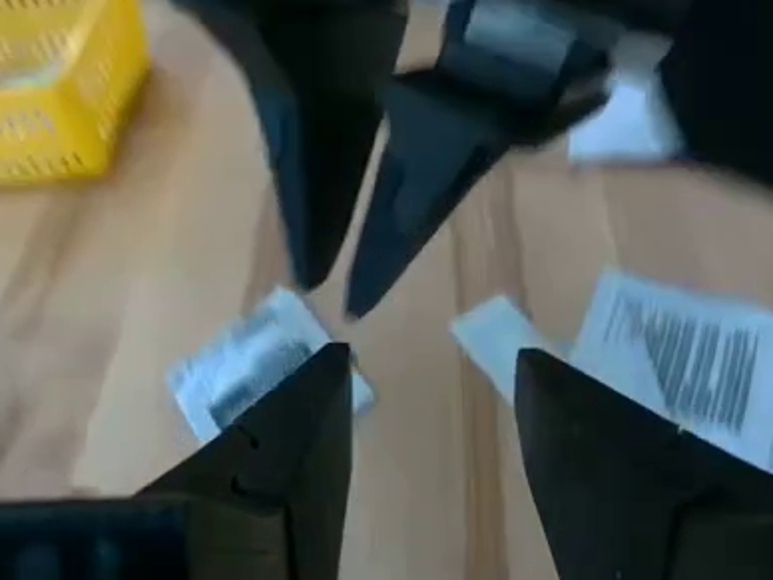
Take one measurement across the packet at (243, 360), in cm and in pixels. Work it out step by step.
Actual size ≈ 5.2 cm
Opposite edges: (182, 412), (308, 308)
Size in the image = √((308 - 182)² + (412 - 308)²) = 163 px
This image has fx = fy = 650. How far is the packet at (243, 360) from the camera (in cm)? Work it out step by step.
Distance from the camera = focal length · actual size / size in the image = 650 · 5.2 / 163 = 20.7 cm
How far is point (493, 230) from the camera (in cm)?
23.1
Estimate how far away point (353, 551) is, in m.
0.172
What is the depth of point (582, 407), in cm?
8.2
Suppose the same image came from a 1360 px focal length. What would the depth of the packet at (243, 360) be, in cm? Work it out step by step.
Distance from the camera = focal length · actual size / size in the image = 1360 · 5.2 / 163 = 43.4 cm
